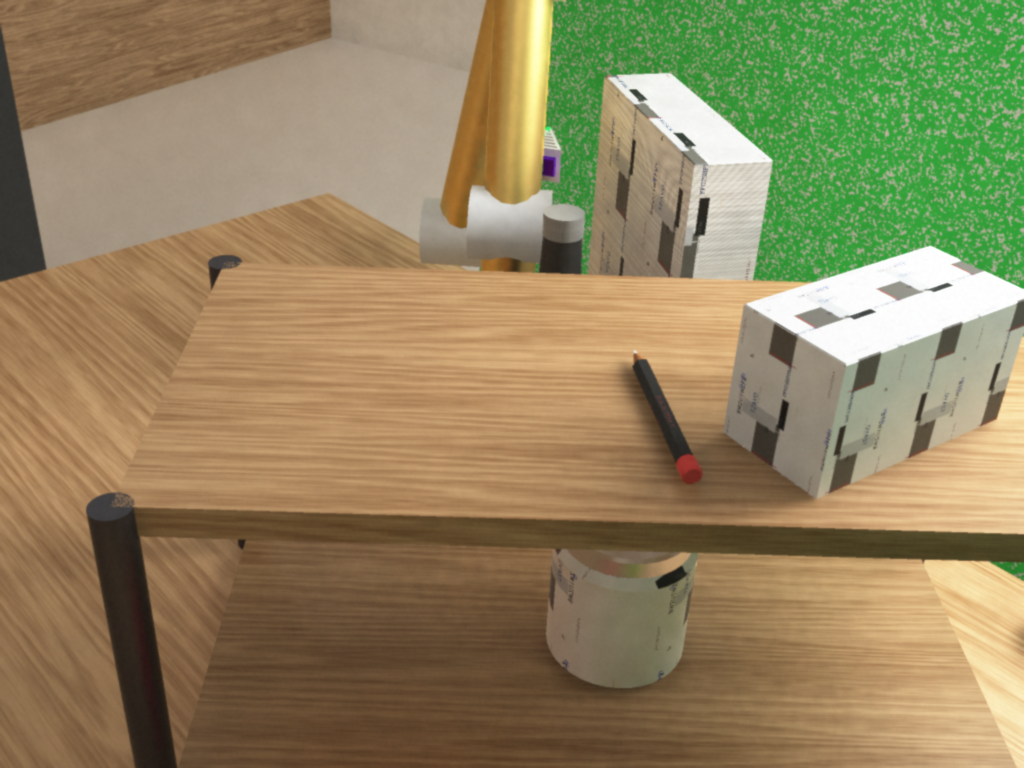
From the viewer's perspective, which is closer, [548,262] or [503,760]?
[503,760]

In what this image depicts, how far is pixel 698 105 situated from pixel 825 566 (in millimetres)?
357

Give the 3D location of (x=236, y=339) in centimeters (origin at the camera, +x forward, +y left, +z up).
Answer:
(66.6, 15.7, 2.5)

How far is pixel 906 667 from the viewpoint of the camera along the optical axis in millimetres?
764

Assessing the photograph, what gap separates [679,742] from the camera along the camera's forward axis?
0.703m

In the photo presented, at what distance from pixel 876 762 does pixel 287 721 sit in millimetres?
353

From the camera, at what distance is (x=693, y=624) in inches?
31.11

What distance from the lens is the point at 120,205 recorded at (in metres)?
3.399

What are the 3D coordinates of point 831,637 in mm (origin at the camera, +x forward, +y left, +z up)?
(785, -215, -170)

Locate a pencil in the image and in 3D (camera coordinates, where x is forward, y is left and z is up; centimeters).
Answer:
[667, 421], at (59.4, -7.9, -1.9)

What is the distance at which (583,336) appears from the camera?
0.686m

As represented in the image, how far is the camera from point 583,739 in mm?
702

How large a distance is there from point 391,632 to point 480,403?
0.226m

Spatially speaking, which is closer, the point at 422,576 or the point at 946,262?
the point at 946,262

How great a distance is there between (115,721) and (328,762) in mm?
144

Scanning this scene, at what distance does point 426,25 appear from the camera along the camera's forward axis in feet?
15.266

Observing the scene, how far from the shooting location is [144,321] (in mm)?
1147

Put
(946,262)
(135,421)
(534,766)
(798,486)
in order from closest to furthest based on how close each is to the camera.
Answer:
(798,486)
(946,262)
(534,766)
(135,421)
